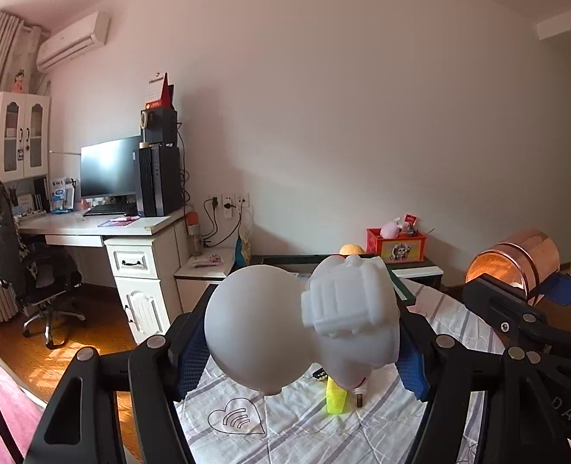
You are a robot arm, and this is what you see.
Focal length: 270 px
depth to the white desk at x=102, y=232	1.09 meters
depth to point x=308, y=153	1.53 meters
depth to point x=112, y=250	1.11 meters
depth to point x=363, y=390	0.29 meters
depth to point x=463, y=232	1.63 meters
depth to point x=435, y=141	1.49 meters
